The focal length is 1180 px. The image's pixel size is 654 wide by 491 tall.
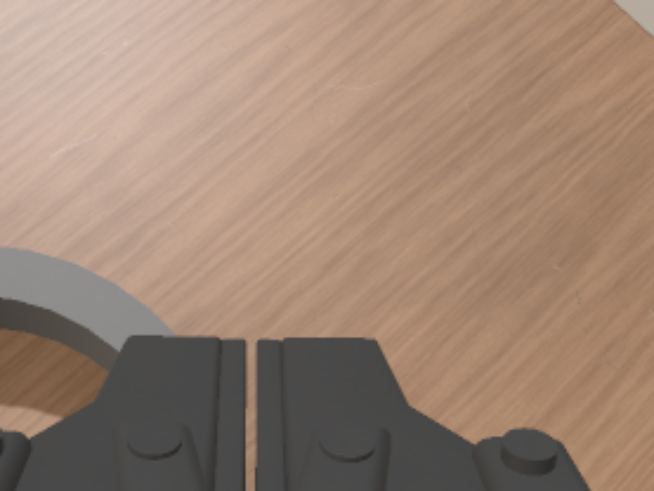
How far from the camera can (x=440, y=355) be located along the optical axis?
0.778 feet

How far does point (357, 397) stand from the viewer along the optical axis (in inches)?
4.44

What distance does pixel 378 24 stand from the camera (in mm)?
257

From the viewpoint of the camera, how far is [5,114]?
23.6 cm

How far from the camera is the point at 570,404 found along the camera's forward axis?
23.9cm

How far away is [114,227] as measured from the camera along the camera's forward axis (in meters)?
0.233

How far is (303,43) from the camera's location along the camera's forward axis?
253 millimetres

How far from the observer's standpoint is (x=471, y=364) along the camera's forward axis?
0.238m
